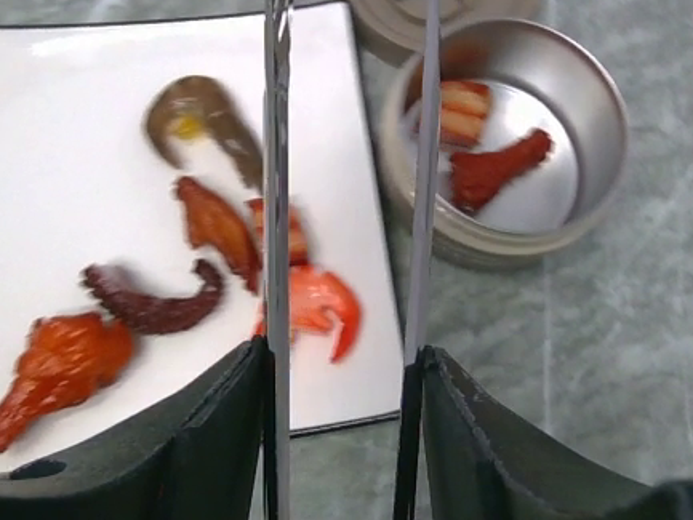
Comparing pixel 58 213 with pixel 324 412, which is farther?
pixel 58 213

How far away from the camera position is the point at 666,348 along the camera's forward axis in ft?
1.046

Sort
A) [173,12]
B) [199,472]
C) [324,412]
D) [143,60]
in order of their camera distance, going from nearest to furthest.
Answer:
[199,472]
[324,412]
[143,60]
[173,12]

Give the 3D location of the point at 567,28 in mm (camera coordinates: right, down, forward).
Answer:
(129, -136, 365)

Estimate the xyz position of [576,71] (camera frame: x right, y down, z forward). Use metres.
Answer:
(0.114, -0.093, 0.308)

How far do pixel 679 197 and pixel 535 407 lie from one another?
14.6cm

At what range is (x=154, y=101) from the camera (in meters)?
0.317

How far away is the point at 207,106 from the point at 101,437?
0.249 metres

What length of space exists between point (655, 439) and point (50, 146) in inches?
13.06

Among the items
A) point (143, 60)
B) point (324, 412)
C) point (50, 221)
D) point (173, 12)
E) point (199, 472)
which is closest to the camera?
point (199, 472)

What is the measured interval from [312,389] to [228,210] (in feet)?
0.300

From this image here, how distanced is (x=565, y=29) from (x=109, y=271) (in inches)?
11.20

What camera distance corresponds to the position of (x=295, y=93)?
1.058 ft

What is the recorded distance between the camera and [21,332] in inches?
11.15

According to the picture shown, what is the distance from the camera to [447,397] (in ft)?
0.349

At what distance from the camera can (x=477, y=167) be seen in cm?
30.9

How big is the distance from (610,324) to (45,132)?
0.980ft

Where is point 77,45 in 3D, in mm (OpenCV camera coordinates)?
(-133, -106, 317)

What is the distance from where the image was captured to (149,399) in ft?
0.924

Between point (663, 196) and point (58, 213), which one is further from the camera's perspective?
point (663, 196)

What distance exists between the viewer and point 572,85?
317mm

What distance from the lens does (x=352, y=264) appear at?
0.302 metres

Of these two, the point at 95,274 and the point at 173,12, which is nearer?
the point at 95,274
